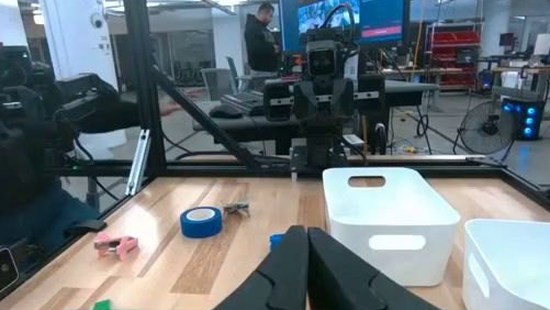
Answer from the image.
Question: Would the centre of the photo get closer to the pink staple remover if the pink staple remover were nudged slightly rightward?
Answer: yes

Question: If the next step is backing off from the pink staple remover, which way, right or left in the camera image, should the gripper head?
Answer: right

